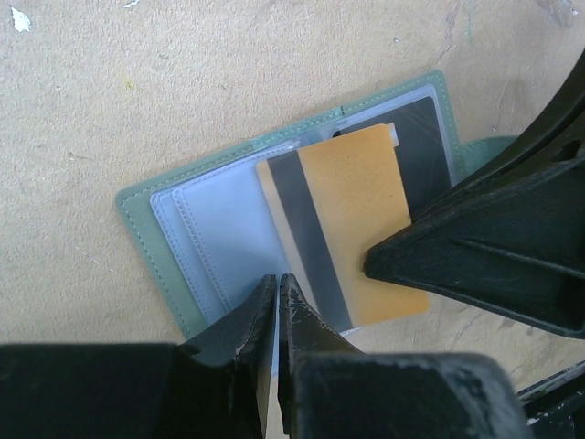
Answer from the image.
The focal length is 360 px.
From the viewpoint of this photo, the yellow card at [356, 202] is 15.0 cm away.
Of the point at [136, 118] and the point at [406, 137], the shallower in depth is the point at [136, 118].
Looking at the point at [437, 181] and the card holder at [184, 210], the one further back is the point at [437, 181].
